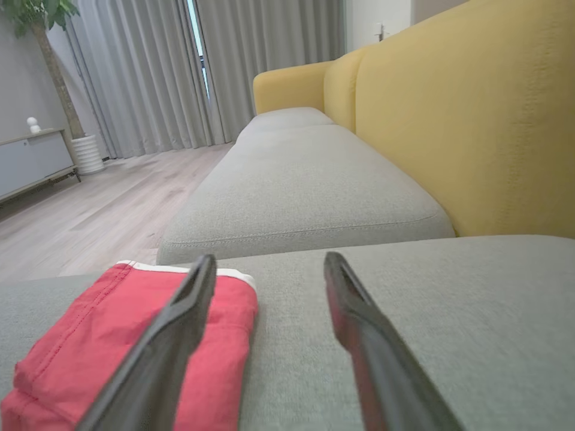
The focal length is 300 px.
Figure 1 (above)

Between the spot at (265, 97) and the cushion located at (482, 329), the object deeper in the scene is the spot at (265, 97).
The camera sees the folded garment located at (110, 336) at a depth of 205 mm.
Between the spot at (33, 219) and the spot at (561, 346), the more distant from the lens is the spot at (33, 219).
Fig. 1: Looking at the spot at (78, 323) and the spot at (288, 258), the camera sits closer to the spot at (78, 323).
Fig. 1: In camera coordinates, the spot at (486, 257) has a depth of 330 mm.
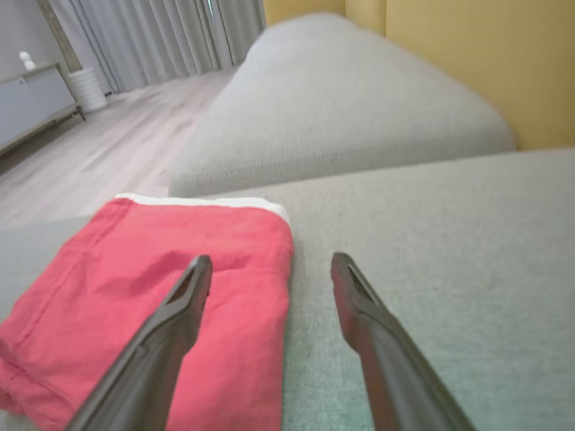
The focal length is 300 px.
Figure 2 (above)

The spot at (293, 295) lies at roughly 178 mm from the camera.
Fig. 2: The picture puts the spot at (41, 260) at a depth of 266 mm.
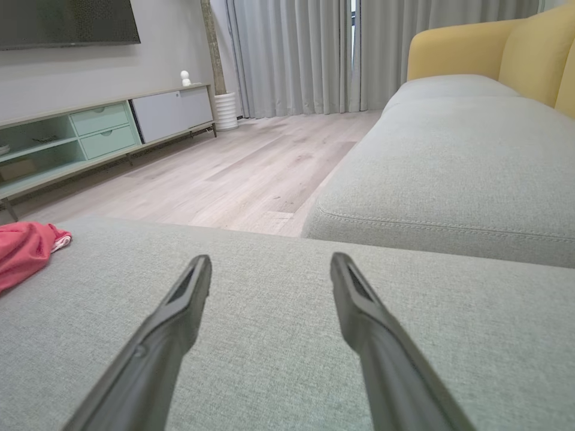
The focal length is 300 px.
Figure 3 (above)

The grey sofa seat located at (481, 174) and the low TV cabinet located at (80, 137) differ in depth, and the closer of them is the grey sofa seat.
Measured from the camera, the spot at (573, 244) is 355 mm away.
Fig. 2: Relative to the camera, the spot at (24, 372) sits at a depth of 131 mm.
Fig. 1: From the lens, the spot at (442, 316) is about 241 mm away.
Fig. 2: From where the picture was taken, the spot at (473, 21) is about 580 mm away.
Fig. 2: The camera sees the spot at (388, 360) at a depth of 69 mm.
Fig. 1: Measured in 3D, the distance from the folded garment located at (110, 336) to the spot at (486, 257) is 373 mm.
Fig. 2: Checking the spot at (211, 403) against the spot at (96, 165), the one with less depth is the spot at (211, 403).
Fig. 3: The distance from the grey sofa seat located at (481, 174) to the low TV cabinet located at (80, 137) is 2086 mm.
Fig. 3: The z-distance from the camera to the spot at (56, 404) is 157 mm.
